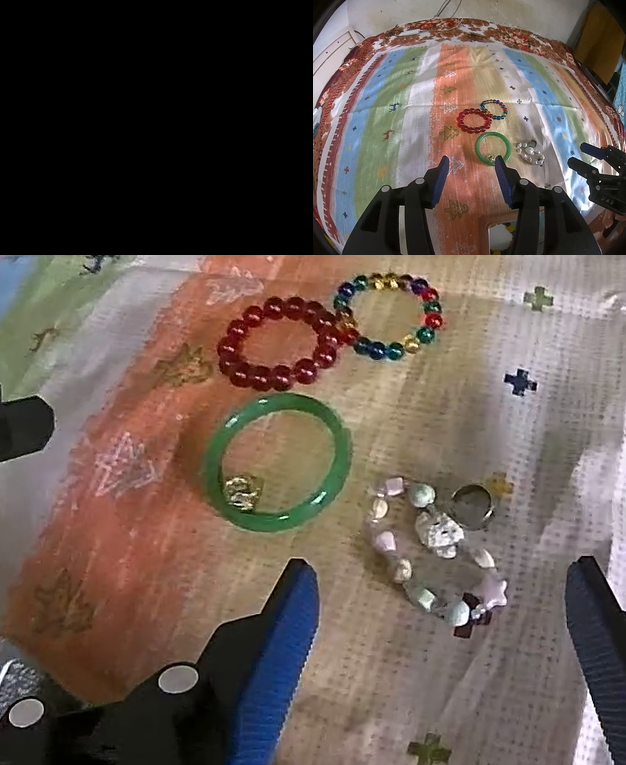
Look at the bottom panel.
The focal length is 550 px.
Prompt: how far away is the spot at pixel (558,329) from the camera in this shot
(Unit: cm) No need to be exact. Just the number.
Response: 26

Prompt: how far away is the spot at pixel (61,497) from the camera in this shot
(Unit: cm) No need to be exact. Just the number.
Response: 30

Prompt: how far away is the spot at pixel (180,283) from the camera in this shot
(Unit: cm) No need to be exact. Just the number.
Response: 35

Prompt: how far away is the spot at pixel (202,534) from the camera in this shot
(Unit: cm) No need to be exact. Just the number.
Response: 27

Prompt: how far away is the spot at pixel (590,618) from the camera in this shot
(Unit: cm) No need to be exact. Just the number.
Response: 10

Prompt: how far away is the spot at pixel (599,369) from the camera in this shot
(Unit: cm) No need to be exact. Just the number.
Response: 24

